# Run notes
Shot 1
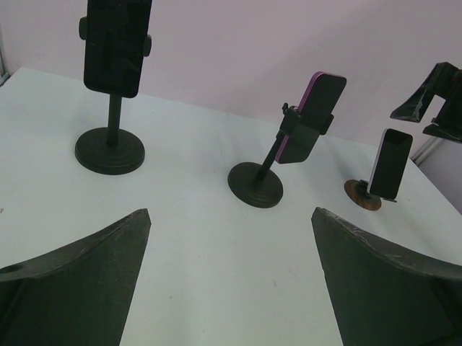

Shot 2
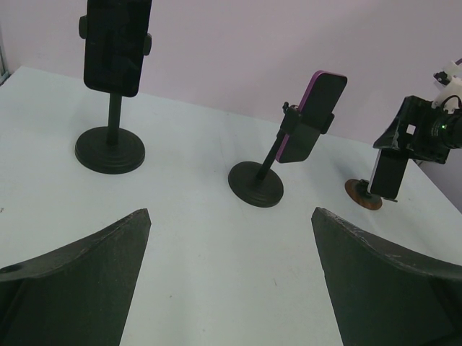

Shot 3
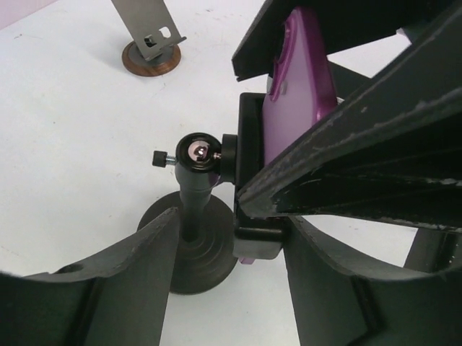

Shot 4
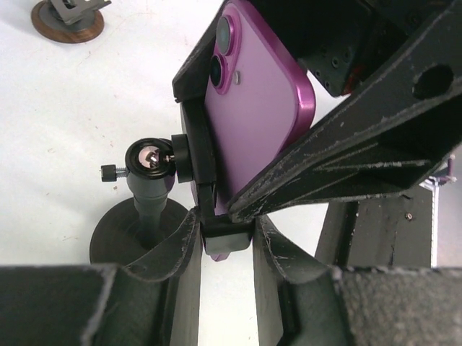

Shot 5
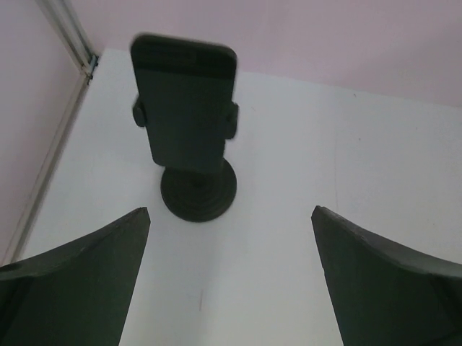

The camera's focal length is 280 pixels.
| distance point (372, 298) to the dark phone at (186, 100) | 18.0 cm |
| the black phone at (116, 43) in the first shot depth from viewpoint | 35.8 cm |
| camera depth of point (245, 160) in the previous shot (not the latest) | 12.6 cm |
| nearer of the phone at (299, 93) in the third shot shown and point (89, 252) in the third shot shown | The phone at (299, 93) in the third shot shown |
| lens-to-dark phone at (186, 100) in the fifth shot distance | 21.6 cm |
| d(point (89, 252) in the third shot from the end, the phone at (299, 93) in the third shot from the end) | 29.4 cm |
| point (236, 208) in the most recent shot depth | 41.9 cm |
